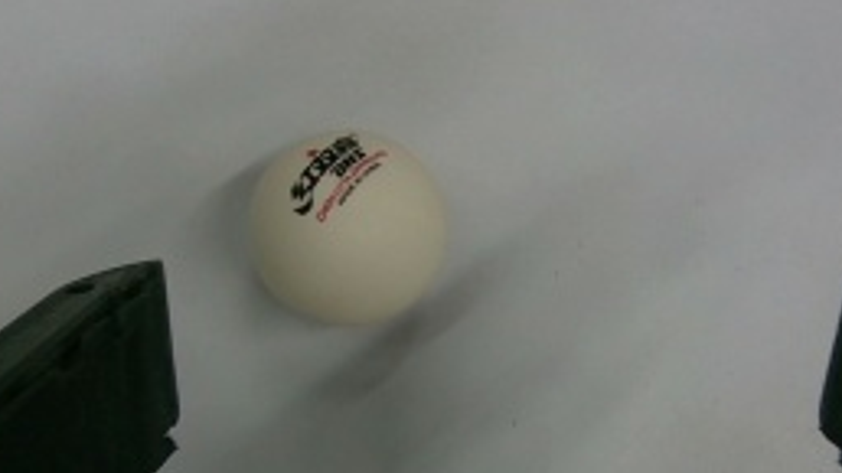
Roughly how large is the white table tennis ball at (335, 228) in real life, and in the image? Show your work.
Actual size ≈ 3.6 cm
Edges: (252, 228), (445, 228)
Size in pixels = 445 − 252 = 193 px
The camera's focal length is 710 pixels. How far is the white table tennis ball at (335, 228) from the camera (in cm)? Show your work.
Distance = focal length × actual size ÷ size in pixels = 710 × 3.6 ÷ 193 = 13.2 cm
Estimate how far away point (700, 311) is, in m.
0.172
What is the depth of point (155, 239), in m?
0.159
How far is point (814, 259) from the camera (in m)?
0.178
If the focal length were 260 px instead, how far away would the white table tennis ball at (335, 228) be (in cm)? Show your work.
Distance = focal length × actual size ÷ size in pixels = 260 × 3.6 ÷ 193 = 4.8 cm
